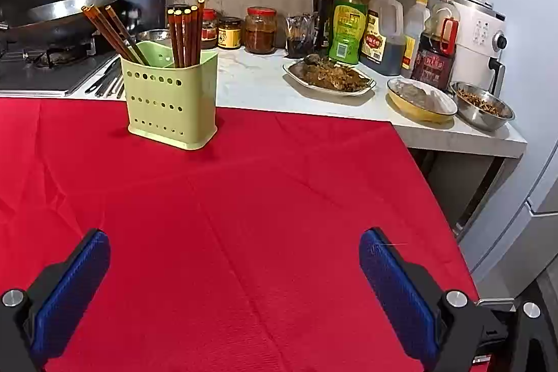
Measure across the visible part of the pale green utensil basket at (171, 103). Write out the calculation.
True span ~ 16.1 cm
Edges: (168, 144), (169, 47)
Span in pixels = sqrt((169 - 168)**2 + (144 - 47)**2) = 97 px
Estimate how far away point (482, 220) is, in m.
0.760
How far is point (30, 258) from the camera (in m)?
0.288
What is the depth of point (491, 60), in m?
0.651
